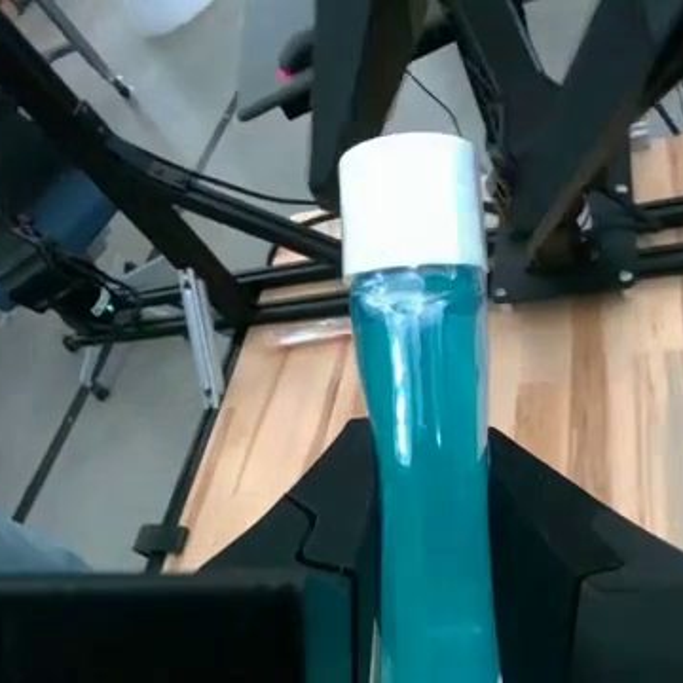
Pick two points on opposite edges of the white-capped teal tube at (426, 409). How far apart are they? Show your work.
Physical size ≈ 1.7 cm
Edges: (368, 412), (485, 406)
Size in the image = √((485 − 368)² + (412 − 406)²) = 117 px
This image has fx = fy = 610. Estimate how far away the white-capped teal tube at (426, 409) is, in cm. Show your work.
Distance from the camera = focal length × physical size ÷ size in the image = 610 × 1.7 ÷ 117 = 8.9 cm
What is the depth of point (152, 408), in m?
1.932
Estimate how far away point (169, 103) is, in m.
3.421
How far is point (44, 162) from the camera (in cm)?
192.6
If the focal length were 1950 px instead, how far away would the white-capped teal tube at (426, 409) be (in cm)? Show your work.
Distance from the camera = focal length × physical size ÷ size in the image = 1950 × 1.7 ÷ 117 = 28.3 cm
